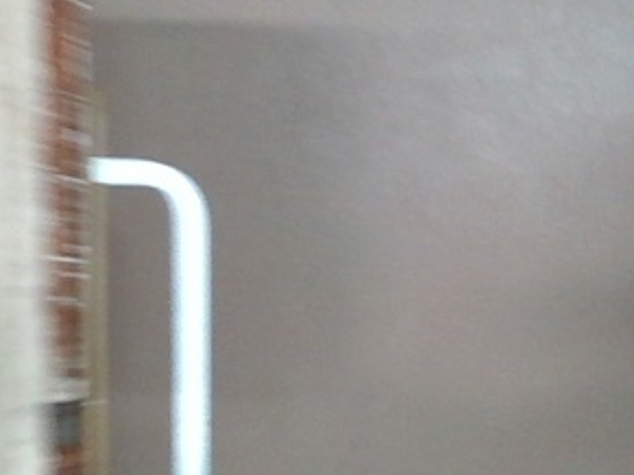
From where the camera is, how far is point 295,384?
39.9 cm

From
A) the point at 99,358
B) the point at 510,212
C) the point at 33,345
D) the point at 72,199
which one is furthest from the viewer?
the point at 510,212

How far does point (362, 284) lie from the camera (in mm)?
401

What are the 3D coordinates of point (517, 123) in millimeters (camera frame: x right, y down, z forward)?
(97, -56, 409)

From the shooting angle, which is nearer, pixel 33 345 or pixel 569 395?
pixel 33 345

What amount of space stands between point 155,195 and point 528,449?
21.9cm

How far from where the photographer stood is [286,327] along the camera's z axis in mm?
397

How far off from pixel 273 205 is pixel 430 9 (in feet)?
0.393

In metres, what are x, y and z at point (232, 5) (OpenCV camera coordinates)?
(-0.039, -0.107, 0.386)

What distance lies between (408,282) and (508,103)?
0.099 m

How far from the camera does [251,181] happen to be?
391 millimetres

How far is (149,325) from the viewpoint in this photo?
38.7cm

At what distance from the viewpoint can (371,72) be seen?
0.397 m

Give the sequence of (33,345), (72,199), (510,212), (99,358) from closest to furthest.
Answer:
(72,199), (33,345), (99,358), (510,212)

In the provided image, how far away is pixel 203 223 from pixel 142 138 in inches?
1.87

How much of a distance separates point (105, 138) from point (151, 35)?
5.1 centimetres

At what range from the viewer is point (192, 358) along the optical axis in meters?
0.391

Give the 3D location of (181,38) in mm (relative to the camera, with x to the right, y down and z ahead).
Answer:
(-62, -91, 383)

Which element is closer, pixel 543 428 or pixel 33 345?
pixel 33 345

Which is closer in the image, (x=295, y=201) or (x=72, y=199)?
(x=72, y=199)

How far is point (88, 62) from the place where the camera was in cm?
37.7

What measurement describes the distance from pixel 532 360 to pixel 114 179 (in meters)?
0.218

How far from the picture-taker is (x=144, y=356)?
15.26 inches
